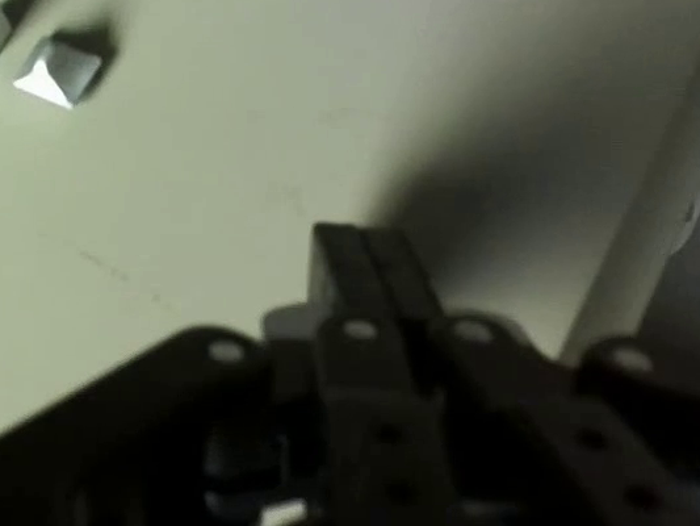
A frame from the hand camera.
### How far is the spot at (25, 435) from me, looking through this camera, in inches? Answer in JSON.
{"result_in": 4.1}

### Please tell me the depth of the spot at (522, 409) as seen from the camera. Report lengths in inches. Answer in JSON.
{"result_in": 4.4}

### what is distance of the spot at (357, 510) to the camera
Report lengths in inches. Answer in JSON.
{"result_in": 3.6}

### How far is the spot at (413, 451) from me, looking through this camera, in inches? Answer in JSON.
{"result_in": 4.0}

### Range to the spot at (340, 296), in inches? Answer in JSON.
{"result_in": 5.7}

### From the camera's point of view, is the spot at (445, 522) more than 9.2in away? Answer in JSON.
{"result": false}

